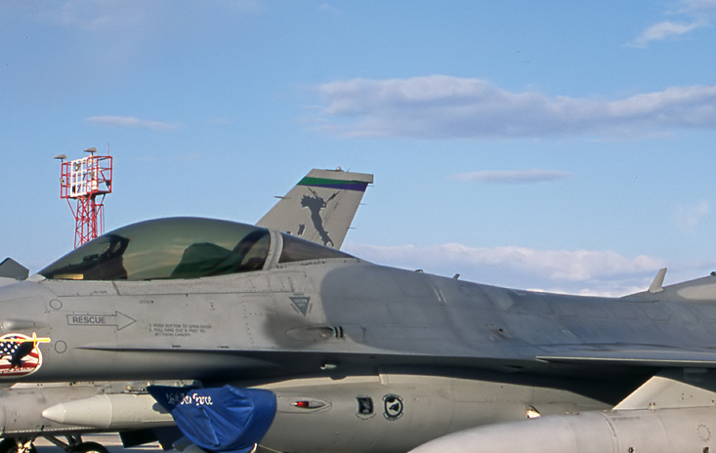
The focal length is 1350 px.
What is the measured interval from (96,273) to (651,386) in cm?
494

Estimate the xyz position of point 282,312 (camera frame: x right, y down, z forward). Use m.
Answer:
(-0.63, 0.73, 11.36)

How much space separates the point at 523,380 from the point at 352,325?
178cm

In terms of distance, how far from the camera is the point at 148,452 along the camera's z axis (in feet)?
101

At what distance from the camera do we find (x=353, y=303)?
11691mm

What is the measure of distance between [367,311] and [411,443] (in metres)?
1.21

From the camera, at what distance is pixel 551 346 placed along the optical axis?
39.8 ft

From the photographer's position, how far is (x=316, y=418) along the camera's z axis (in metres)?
10.8

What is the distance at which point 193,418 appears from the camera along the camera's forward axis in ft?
35.1

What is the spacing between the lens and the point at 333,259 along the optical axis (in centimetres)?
1213

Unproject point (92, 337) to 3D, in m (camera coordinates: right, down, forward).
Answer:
(-2.13, 0.89, 10.88)

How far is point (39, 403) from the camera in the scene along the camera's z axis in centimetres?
1889

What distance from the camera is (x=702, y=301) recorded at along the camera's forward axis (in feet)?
46.0

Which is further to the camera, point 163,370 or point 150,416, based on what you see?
point 150,416

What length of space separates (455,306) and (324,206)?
11235 millimetres

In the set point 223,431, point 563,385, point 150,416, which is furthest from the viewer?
point 150,416

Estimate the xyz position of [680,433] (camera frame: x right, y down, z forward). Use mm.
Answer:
(2753, 1770, 11297)

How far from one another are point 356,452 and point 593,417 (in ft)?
6.61

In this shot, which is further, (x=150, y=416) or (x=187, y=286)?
(x=150, y=416)

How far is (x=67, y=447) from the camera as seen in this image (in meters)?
19.9

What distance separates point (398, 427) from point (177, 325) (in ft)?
6.67

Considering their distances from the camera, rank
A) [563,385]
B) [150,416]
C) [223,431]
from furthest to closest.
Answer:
[150,416], [563,385], [223,431]
